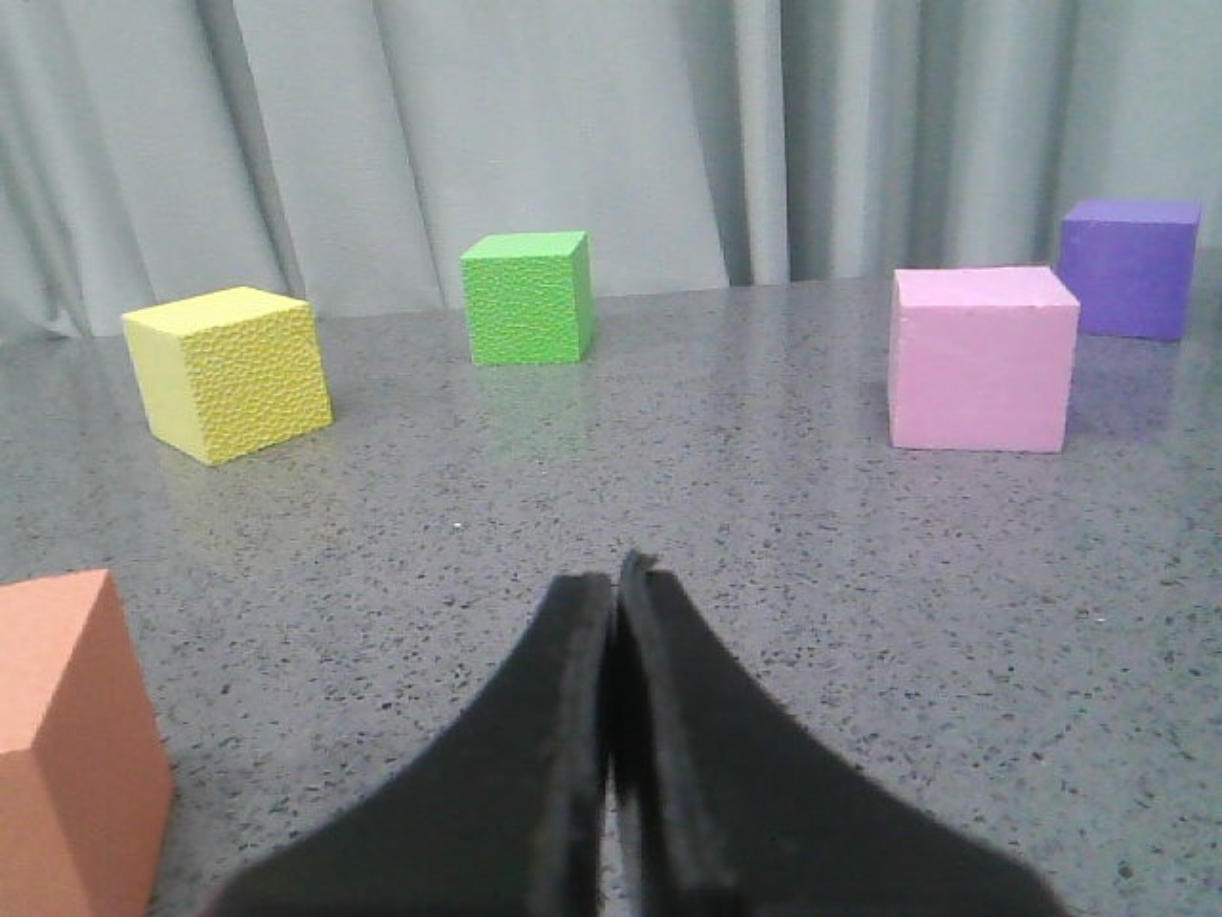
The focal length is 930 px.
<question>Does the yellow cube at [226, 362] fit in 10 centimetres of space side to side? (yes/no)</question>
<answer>yes</answer>
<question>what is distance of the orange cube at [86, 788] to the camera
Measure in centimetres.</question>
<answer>Estimated at 17.4 centimetres.</answer>
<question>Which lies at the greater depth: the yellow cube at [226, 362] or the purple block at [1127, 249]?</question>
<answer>The purple block is more distant.</answer>
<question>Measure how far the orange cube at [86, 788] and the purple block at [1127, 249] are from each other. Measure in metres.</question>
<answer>That's roughly 0.486 metres.</answer>
